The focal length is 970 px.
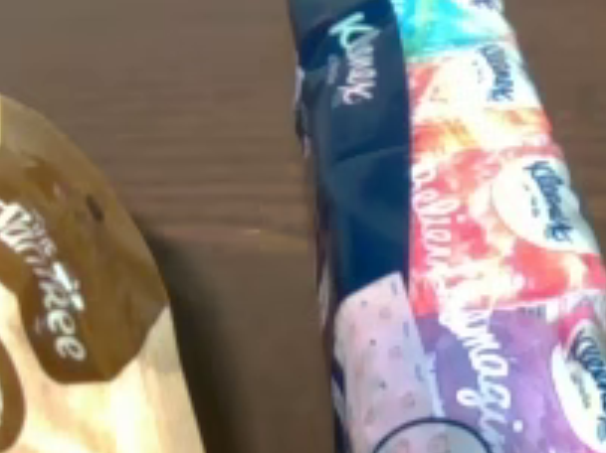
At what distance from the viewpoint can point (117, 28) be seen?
1.476 ft

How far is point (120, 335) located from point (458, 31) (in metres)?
0.133

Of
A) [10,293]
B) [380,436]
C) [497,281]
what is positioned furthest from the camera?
[10,293]

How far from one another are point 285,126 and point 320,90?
92 mm

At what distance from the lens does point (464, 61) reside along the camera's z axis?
0.923 feet

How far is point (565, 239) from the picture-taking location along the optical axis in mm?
227

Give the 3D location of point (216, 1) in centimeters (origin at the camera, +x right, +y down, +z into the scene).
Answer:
(-3.8, -10.2, 45.8)

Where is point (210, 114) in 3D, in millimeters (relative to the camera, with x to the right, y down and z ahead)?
(-35, -43, 393)

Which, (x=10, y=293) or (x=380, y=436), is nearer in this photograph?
(x=380, y=436)

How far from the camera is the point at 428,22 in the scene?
11.66 inches

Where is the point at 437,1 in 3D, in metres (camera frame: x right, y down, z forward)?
(0.043, -0.070, 0.304)

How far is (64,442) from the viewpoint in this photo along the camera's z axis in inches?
9.65

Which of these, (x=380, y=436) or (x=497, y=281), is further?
(x=497, y=281)

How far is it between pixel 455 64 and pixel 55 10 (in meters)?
0.249

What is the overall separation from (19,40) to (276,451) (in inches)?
10.29

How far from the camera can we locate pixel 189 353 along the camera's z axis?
30.2 centimetres

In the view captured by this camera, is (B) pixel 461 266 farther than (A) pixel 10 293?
No

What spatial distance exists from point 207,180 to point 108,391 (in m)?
0.124

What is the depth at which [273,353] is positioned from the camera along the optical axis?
0.297 metres

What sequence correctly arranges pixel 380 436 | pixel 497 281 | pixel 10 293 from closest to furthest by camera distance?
pixel 380 436 < pixel 497 281 < pixel 10 293

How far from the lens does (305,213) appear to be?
0.342 m

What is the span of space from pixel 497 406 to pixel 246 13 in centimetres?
29.3

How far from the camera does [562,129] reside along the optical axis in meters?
0.357
